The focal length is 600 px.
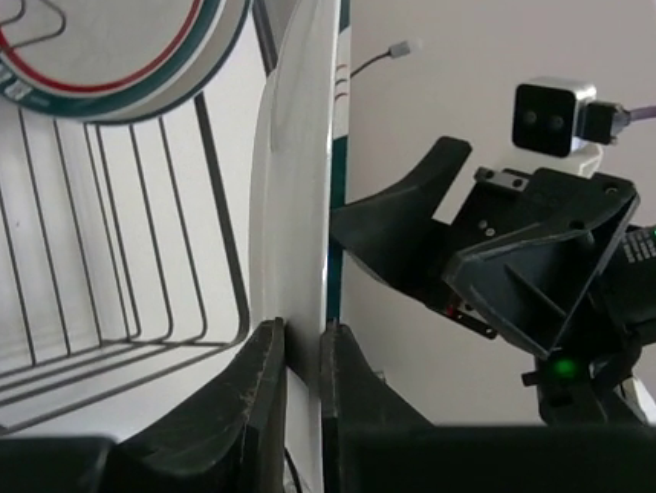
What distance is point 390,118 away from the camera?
104.7 centimetres

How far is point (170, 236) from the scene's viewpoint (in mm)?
580

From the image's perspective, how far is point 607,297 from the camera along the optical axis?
0.37 meters

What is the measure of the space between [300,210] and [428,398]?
91.8 centimetres

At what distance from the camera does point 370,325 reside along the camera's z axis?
105.5cm

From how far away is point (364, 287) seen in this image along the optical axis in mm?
1053

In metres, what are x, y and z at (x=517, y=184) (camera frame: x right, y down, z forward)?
(0.114, -0.037, 0.359)

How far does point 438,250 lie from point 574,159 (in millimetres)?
97

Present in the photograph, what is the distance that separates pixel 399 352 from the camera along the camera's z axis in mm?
1031

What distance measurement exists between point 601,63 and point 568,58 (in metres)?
0.05

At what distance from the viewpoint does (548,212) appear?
325 mm

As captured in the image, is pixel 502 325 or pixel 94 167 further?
pixel 94 167

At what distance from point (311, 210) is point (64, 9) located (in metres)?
0.33

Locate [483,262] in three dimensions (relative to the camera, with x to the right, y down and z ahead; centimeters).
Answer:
(6.9, 0.7, 26.2)

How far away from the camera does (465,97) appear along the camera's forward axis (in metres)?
0.99

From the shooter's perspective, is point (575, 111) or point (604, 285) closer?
point (575, 111)

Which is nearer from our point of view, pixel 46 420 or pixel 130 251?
pixel 46 420

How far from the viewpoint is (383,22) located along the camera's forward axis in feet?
3.42

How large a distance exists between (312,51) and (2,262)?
34.0 centimetres

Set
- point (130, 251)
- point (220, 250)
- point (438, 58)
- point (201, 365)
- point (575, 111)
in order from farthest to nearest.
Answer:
point (438, 58) → point (220, 250) → point (201, 365) → point (130, 251) → point (575, 111)

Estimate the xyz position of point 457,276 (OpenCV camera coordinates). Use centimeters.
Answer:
(5.5, 1.3, 25.5)

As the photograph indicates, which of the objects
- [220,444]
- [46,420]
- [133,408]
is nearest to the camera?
[220,444]

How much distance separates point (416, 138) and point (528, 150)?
0.66 metres
